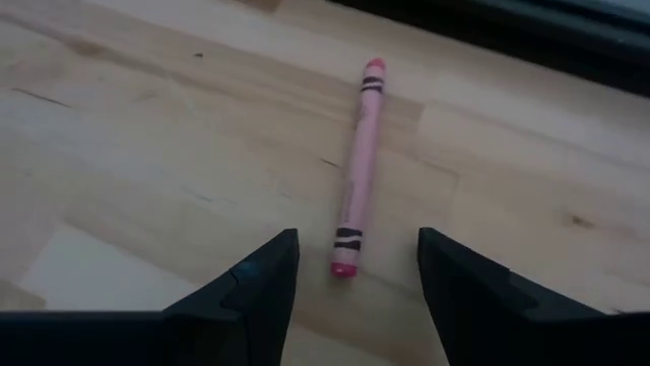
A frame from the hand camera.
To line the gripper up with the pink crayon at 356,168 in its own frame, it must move 0.020 metres up.
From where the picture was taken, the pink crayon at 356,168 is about 0.117 metres away.
